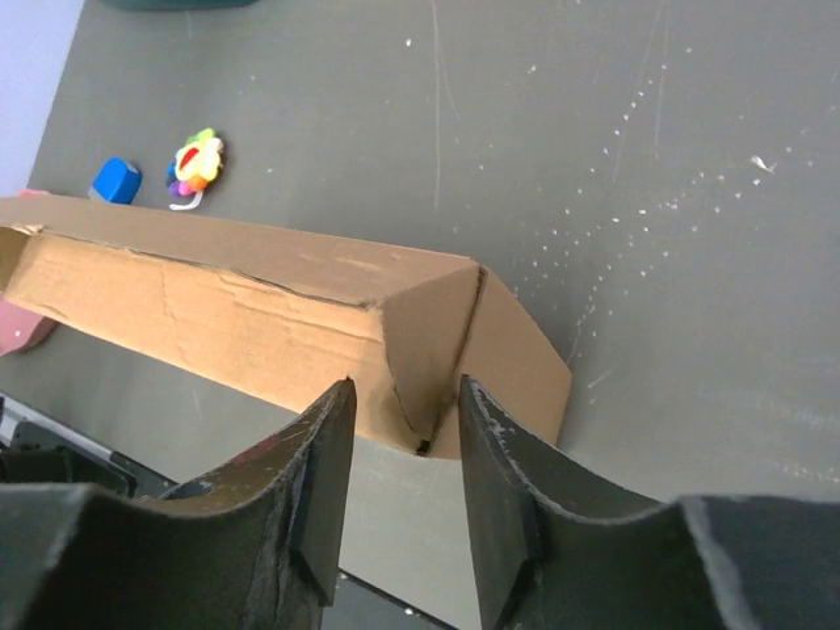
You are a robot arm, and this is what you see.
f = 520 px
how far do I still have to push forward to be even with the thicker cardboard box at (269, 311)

3.6 centimetres.

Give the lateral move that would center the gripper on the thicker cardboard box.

Left: 4.8 centimetres.

